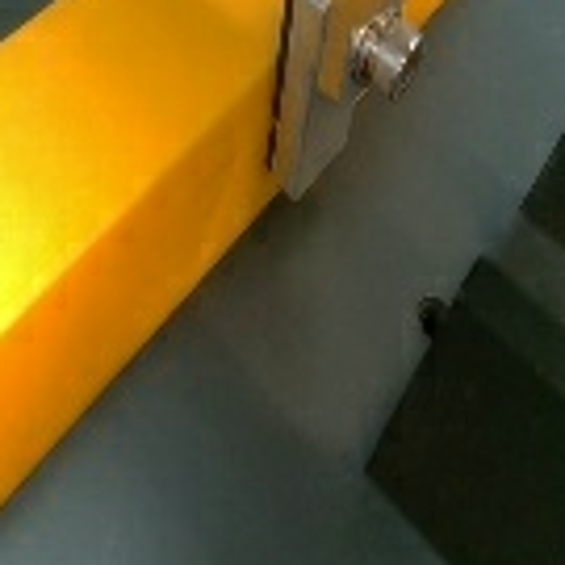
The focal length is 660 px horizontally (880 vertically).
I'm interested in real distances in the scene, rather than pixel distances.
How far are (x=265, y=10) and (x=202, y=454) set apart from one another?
64 millimetres

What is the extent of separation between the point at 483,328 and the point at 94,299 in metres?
0.057

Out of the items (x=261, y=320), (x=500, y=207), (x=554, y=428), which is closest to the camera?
(x=554, y=428)

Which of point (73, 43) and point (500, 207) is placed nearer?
point (73, 43)

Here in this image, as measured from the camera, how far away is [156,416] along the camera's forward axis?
126mm

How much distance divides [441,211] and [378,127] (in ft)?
0.073

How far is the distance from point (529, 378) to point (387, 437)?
0.034 metres

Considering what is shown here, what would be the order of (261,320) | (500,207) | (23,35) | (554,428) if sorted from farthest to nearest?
1. (500,207)
2. (261,320)
3. (23,35)
4. (554,428)

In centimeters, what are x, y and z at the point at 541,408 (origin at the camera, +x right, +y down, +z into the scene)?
(3.2, 1.2, 8.9)

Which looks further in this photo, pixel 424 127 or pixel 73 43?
pixel 424 127

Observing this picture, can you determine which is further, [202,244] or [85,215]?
[202,244]

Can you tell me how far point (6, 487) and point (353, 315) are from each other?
7.4 centimetres

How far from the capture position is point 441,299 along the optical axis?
14.8 centimetres

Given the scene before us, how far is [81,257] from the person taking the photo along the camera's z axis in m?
0.094

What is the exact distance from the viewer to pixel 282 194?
0.502 feet

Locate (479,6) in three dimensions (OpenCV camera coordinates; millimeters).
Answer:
(56, -59, 191)

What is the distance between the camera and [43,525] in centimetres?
11.4

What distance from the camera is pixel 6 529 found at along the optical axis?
0.113m

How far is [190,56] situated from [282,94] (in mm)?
18

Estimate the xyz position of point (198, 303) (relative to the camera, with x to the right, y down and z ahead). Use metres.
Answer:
(-0.018, 0.003, 0.138)

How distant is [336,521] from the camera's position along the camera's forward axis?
0.124 meters

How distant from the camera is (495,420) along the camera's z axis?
96 mm

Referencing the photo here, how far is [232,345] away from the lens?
5.32 inches
